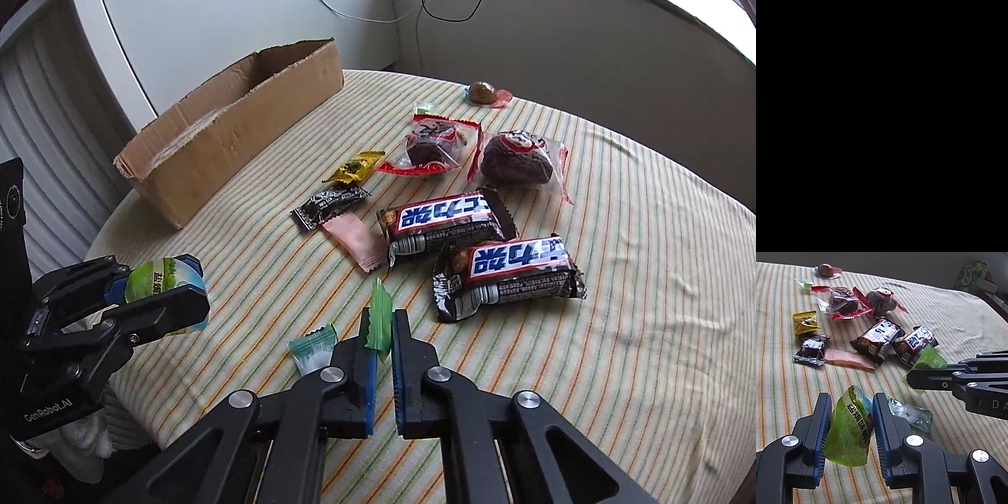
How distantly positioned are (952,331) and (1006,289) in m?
1.10

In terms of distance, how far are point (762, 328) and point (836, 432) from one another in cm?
16.3

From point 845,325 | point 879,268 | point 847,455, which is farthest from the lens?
point 879,268

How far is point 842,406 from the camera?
103mm

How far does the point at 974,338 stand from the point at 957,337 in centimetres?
4.7

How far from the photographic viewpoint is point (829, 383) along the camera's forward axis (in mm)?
183

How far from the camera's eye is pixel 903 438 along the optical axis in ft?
0.28

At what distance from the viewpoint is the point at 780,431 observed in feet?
0.45

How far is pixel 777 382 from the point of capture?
0.16 meters

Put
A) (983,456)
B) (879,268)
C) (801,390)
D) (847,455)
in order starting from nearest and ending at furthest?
1. (983,456)
2. (847,455)
3. (801,390)
4. (879,268)

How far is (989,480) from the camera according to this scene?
6.3 cm

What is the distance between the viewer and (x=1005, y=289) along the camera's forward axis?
1.10m

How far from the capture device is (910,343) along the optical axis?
0.24 metres

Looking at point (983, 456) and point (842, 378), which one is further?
point (842, 378)

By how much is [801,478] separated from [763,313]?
0.682 feet

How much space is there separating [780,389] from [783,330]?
79 mm

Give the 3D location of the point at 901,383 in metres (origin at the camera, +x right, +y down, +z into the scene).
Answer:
(0.019, 0.005, 0.217)

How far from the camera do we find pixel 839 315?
0.746 ft

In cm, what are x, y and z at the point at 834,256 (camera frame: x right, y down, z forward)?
(-15.9, -42.7, 67.5)

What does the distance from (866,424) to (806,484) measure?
44 mm

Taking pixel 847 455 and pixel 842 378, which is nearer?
pixel 847 455

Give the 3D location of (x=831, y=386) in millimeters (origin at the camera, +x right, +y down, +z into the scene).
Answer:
(-42, 7, 182)

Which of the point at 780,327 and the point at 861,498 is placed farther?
the point at 780,327
